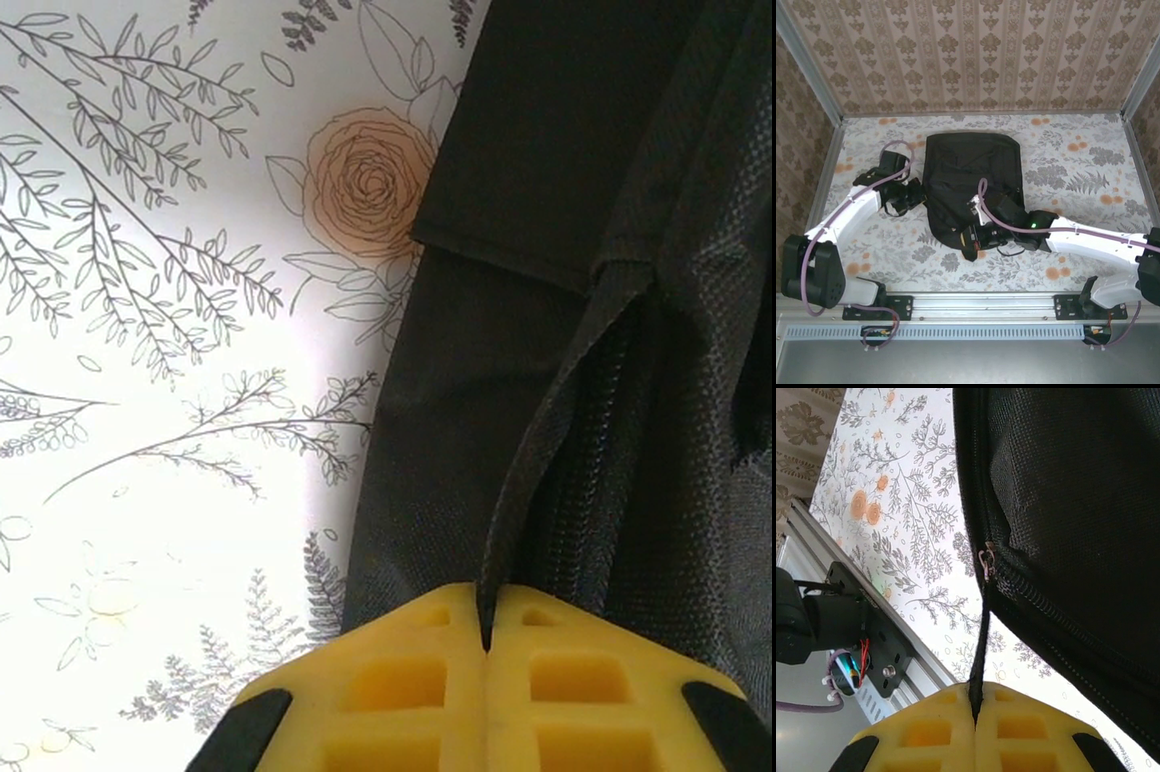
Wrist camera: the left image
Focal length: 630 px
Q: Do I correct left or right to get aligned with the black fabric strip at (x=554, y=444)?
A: Right!
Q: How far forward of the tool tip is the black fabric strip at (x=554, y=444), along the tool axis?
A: Estimated 0.4 in.
